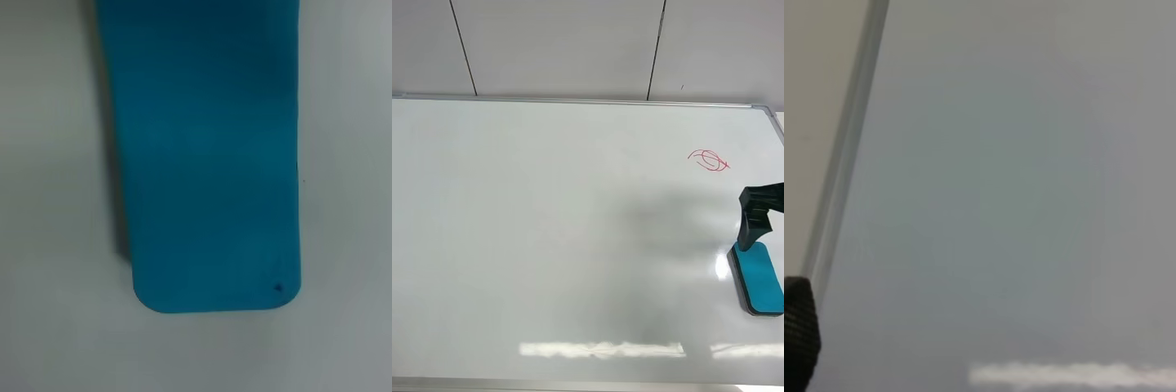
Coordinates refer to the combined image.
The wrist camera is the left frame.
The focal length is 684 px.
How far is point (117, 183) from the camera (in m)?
0.217
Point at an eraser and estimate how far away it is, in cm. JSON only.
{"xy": [199, 117], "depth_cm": 18.6}
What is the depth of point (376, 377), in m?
0.238
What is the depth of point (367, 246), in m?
0.222
